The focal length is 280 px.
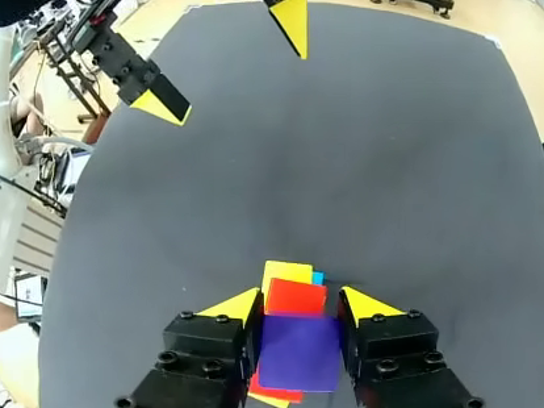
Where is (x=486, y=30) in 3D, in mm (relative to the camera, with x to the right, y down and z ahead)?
(1669, -1393, 1389)

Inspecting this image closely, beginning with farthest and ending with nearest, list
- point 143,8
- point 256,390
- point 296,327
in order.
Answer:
point 143,8 > point 256,390 > point 296,327

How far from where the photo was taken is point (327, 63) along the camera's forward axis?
1.179ft

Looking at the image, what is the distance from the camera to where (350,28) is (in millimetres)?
391

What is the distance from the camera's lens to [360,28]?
1.278ft

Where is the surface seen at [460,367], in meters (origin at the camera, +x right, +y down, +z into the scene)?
(0.180, 0.170, 0.194)

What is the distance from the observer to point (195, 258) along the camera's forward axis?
276 mm

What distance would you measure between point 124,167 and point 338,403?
369 mm

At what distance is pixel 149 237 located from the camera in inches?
11.50

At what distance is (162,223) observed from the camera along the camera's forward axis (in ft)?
0.973

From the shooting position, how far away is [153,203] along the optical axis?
0.308 meters

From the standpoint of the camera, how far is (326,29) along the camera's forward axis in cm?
39.4

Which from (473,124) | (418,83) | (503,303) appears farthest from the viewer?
(418,83)

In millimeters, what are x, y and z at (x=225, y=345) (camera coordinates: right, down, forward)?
(-13, 37, 65)

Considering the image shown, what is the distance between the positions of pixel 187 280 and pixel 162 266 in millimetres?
34

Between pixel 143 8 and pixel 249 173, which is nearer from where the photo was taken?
pixel 249 173

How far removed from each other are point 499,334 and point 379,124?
0.288m

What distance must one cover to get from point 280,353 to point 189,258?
202 mm

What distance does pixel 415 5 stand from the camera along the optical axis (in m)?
1.540

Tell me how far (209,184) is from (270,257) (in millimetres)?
107

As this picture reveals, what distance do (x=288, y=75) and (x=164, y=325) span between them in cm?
34.7

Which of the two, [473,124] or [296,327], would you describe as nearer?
[296,327]
